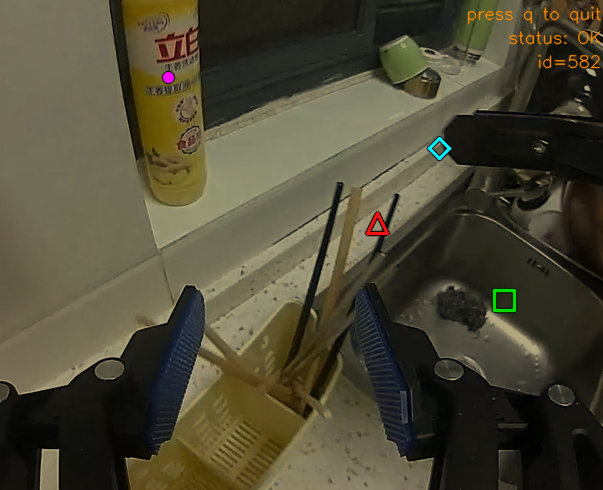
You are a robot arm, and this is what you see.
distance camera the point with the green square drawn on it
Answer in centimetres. 66.0 cm
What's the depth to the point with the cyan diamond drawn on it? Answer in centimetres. 64.9 cm
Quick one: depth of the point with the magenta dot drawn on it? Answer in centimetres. 26.2 cm
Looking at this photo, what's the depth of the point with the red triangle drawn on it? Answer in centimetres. 56.2 cm
